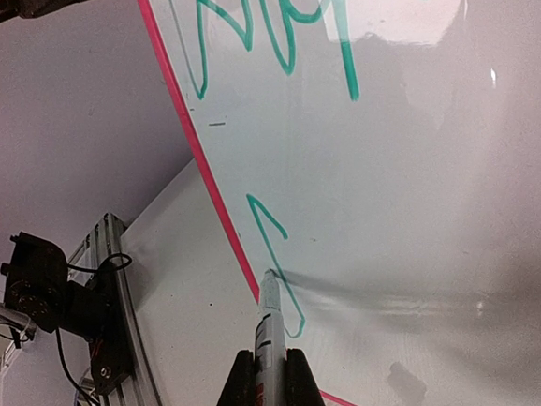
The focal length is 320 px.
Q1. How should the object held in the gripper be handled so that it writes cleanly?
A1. It should be held firmly and its tip pressed lightly against the surface while it is moved smoothly.

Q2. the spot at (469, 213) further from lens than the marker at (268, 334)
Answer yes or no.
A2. no

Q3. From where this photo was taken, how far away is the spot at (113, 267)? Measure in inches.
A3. 16.5

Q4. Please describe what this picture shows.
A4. A black gripper holds a marker against a white surface that has green handwritten strokes and a pinkish-red border, while black equipment with cables stands beside a metal rail at the left.

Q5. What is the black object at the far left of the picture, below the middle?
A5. It is a black mechanical device with cables, mounted beside a metal rail.

